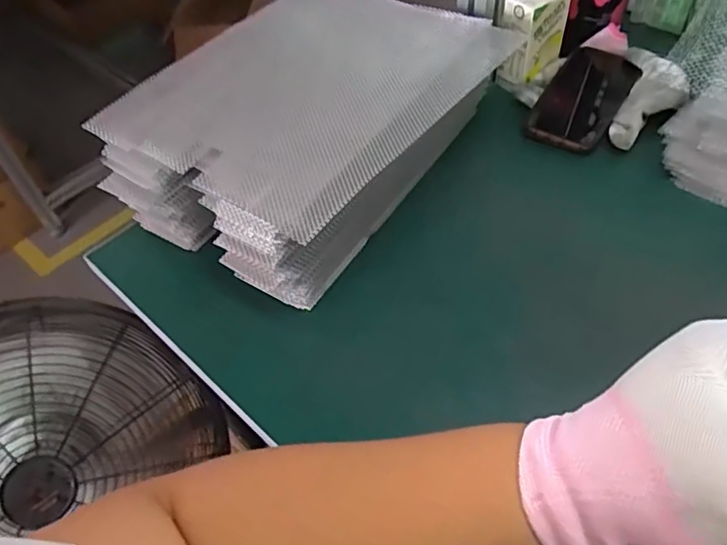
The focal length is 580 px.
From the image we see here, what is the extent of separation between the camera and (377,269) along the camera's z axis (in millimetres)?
532

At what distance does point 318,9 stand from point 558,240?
37.0cm

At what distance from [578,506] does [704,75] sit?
474mm

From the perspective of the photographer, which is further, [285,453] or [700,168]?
[700,168]

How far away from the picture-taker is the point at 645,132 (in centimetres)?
62.4

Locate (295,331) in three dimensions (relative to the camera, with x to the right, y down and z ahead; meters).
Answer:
(-0.060, 0.052, 0.520)

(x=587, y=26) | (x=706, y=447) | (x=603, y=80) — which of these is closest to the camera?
(x=706, y=447)

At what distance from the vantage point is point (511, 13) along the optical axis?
0.64m

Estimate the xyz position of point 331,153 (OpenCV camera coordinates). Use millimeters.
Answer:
(-26, -100, 494)

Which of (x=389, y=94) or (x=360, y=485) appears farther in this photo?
(x=389, y=94)

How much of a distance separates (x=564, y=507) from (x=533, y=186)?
42.6cm

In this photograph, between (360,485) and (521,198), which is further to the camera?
(521,198)

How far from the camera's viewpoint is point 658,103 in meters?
0.62

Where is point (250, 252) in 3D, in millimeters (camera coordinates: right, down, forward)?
(-92, -16, 481)

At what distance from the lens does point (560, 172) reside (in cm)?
60.7

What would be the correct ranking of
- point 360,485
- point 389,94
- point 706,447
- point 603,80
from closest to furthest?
point 706,447
point 360,485
point 389,94
point 603,80

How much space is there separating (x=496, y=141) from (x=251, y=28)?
0.995 ft

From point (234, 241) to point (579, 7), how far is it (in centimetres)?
49.8

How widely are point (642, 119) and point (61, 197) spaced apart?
147.7 centimetres

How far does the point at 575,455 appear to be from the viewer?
8.55 inches

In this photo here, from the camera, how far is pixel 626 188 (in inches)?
23.14

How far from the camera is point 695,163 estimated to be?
55.9cm

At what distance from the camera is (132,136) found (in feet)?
1.74
